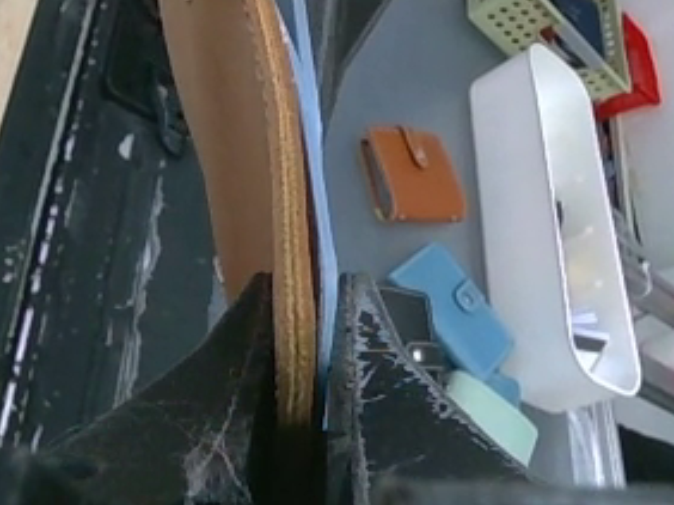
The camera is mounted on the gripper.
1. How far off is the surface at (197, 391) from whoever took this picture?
4 inches
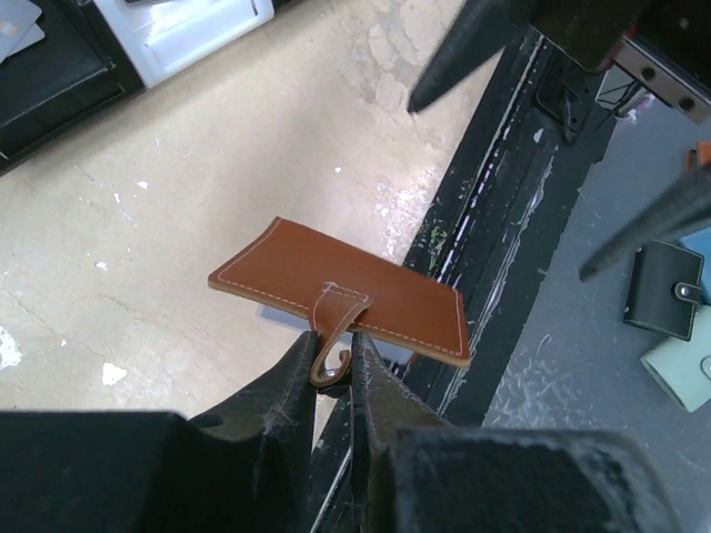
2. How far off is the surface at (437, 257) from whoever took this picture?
17 inches
